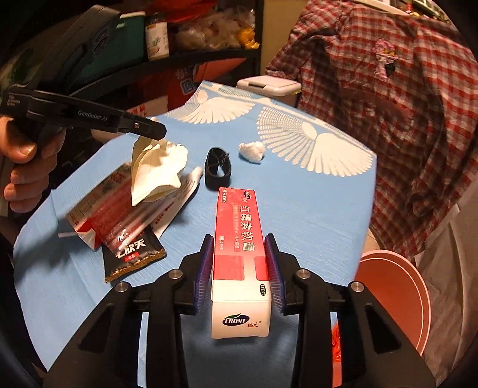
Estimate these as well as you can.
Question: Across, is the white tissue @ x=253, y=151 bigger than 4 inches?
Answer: no

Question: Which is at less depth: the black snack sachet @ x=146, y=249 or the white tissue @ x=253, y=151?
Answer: black snack sachet

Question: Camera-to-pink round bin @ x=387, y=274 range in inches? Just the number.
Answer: 8.8

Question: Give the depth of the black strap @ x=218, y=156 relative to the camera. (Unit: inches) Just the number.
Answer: 10.3

